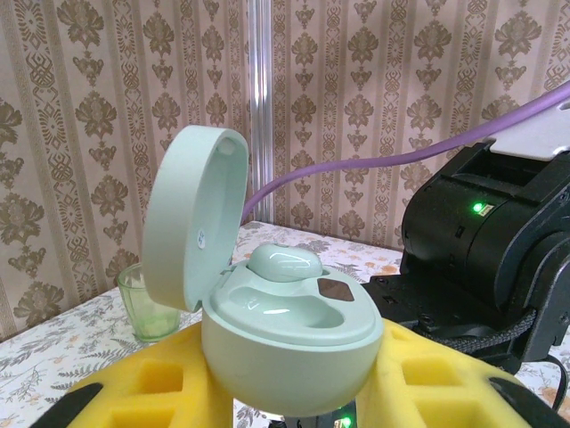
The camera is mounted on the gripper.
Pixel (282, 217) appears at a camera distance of 97 cm.
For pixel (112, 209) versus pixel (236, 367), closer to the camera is pixel (236, 367).
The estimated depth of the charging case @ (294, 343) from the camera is 7 cm.
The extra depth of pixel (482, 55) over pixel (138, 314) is 18 cm.
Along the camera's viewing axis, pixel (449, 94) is 68 cm out.
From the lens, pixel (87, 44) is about 53 cm away.
